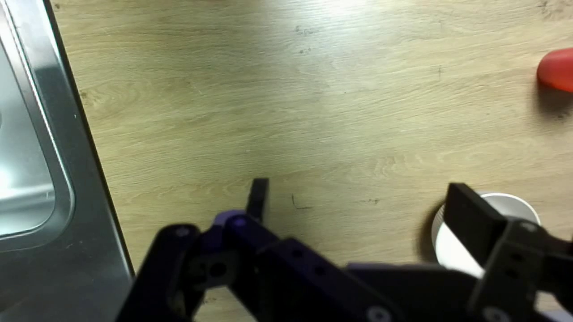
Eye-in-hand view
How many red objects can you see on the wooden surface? There is one red object.
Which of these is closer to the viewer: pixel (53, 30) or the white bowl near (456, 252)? Pixel (53, 30).
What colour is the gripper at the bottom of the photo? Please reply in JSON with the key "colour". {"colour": "black"}
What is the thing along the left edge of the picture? It is a metal sink.
